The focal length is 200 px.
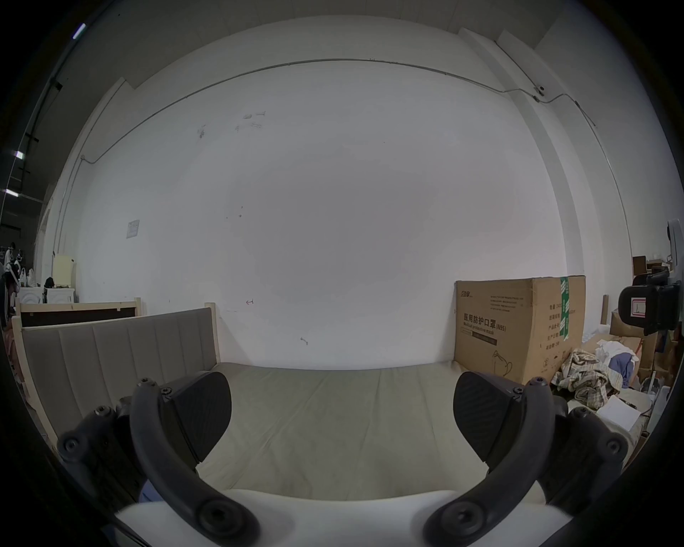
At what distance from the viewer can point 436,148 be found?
1.170 meters

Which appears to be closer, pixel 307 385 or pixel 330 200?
pixel 307 385

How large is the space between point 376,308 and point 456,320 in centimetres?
52.5

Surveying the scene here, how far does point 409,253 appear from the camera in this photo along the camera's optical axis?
44.77 inches

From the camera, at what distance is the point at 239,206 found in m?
1.181

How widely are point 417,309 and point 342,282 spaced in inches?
18.64

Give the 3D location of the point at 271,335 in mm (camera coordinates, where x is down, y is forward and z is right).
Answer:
(371, 1126, -420)

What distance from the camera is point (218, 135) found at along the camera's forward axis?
4.027 feet

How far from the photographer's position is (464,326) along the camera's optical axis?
3.335 feet

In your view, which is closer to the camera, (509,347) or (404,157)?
(509,347)

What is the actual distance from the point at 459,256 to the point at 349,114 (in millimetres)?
1283

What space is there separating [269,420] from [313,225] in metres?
1.005

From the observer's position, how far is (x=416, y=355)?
1.101 m

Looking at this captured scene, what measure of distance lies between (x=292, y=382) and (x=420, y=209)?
1.221m

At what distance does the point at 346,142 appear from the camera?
119.0cm

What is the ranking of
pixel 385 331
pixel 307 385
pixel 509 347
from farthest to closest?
pixel 385 331 > pixel 307 385 > pixel 509 347

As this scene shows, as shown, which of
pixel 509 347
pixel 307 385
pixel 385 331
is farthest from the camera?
pixel 385 331

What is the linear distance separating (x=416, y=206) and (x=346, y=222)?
1.480 feet

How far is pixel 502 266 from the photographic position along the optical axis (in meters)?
1.114

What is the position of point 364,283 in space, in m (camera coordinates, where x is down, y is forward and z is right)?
(0.056, 1.133, 0.129)

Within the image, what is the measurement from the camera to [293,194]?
1.176m

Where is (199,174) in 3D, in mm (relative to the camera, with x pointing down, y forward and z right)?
(-781, 1208, -1123)

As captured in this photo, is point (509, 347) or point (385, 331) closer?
point (509, 347)
